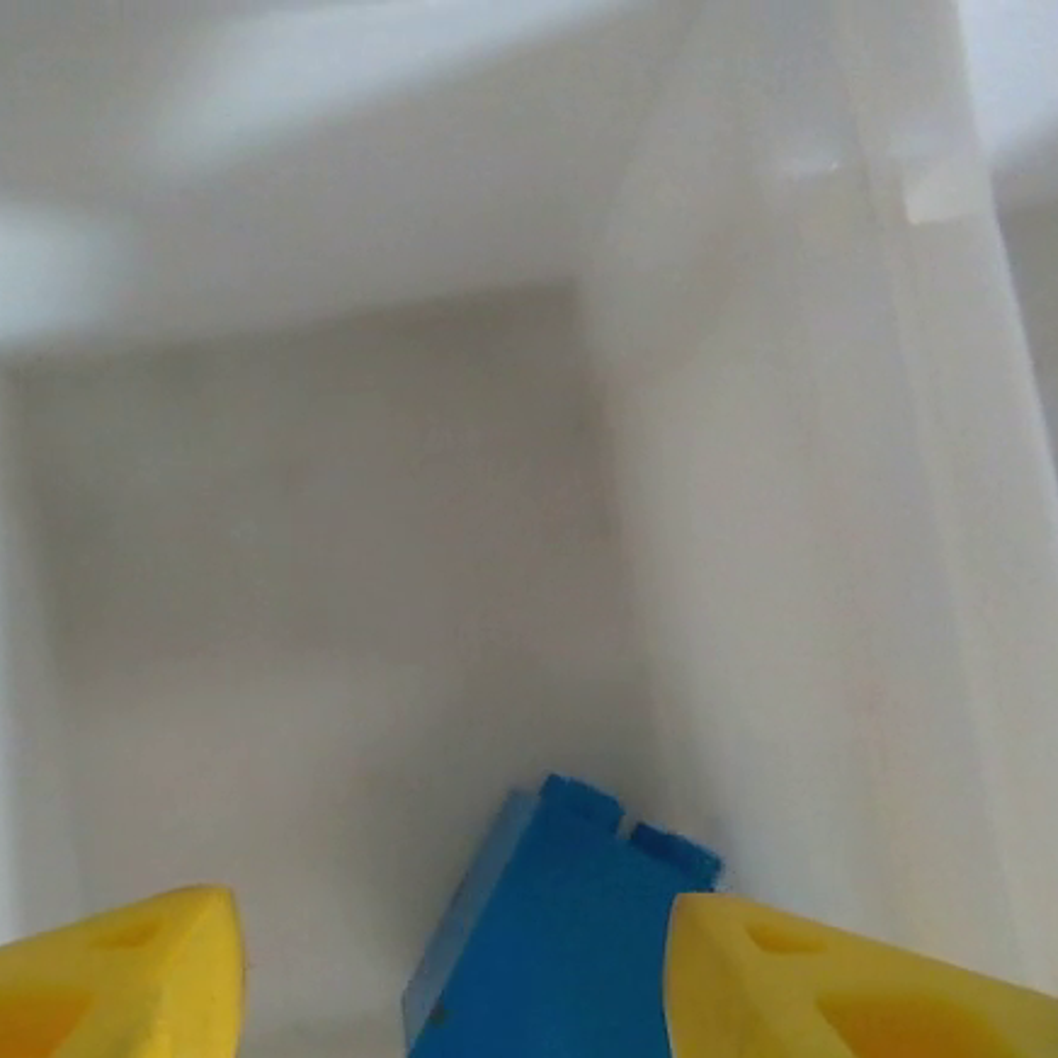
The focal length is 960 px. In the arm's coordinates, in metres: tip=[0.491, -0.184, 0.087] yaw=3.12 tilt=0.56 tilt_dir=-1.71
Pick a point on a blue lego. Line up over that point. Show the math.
Blue lego: pixel (537, 988)
Spot straight below the gripper: (425, 834)
Offset right in the picture ~ 0.013 m
Offset up in the picture ~ -0.014 m
Picture right, in the arm's axes = (cos(yaw), sin(yaw)) = (cos(3.12), sin(3.12)) = (-1.000, 0.022)
Picture up, in the arm's axes = (-sin(yaw), cos(yaw)) = (-0.022, -1.000)
Move = offset right * picture right + offset up * picture up = 0.013 * (-1.000, 0.022) + (-0.014) * (-0.022, -1.000) = (-0.013, 0.014) m
Goal = tip + move = (0.491, -0.184) + (-0.013, 0.014) = (0.478, -0.170) m
Distance to move = sqrt((-0.013)**2 + 0.014**2) = 0.019 m
Already lined up (within 0.02 m)? 0.019 < 0.02, so yes
